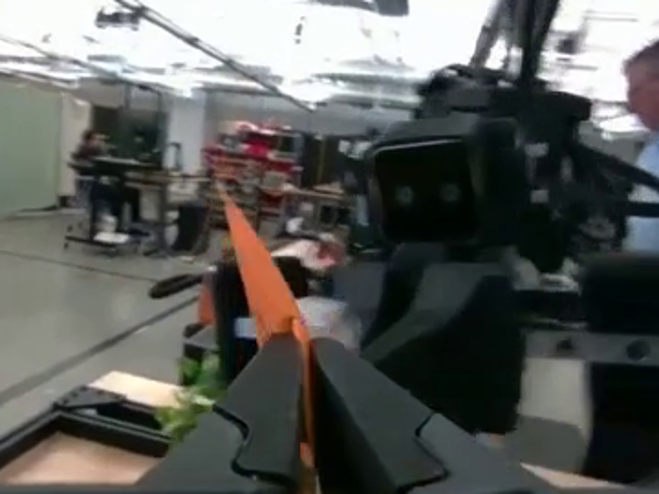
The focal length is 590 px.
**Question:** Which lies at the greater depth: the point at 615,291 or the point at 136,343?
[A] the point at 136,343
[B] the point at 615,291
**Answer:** A

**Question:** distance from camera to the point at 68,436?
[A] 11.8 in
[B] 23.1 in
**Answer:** B

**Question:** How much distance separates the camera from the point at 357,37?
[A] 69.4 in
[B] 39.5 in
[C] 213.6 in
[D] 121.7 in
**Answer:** C

